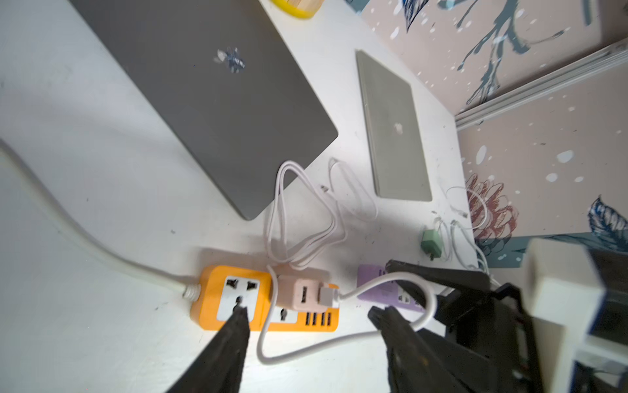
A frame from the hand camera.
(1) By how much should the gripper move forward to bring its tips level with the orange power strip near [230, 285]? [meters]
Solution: It's 0.078 m.
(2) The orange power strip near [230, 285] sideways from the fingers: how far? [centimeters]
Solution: From here, 7.4 cm to the left.
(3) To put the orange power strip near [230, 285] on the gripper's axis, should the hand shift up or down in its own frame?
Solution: Go down.
